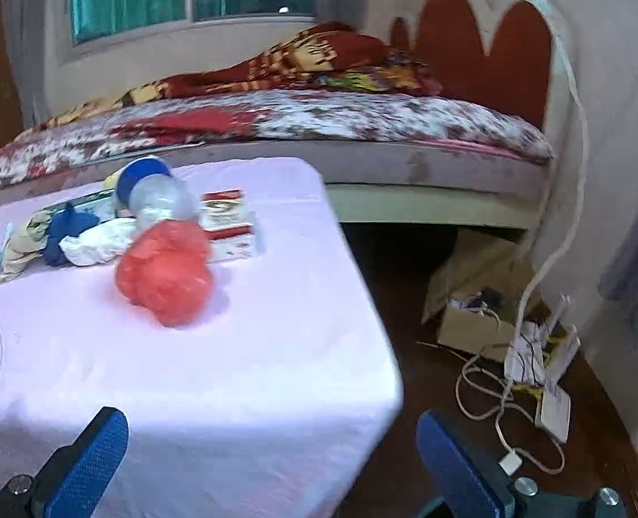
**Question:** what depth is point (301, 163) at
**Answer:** About 24.4 inches.

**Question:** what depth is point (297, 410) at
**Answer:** About 8.0 inches.

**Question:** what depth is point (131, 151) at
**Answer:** About 24.9 inches.

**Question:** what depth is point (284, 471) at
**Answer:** About 8.9 inches.

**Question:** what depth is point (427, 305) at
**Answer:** About 37.0 inches.

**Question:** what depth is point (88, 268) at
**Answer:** About 12.9 inches.

